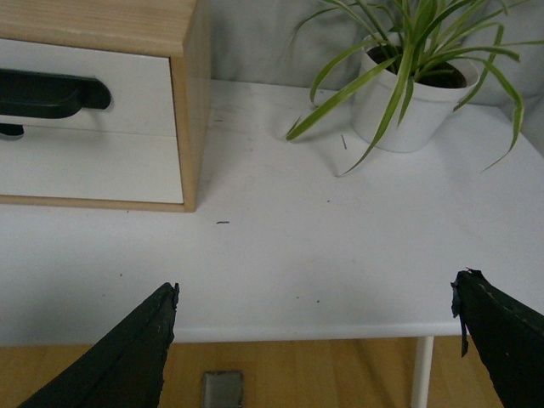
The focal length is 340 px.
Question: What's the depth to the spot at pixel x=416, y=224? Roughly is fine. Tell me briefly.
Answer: The spot at pixel x=416, y=224 sits 48 cm from the camera.

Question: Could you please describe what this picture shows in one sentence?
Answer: A white tabletop holds a potted plant with long narrow leaves and a wood-edged unit with a dark handle, with dark gripper fingers at the lower edges of the view.

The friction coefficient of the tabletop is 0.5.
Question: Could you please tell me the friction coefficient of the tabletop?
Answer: The friction coefficient of the tabletop is 0.5.

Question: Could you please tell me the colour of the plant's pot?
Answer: White

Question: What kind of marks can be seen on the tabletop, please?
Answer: Small dark specks

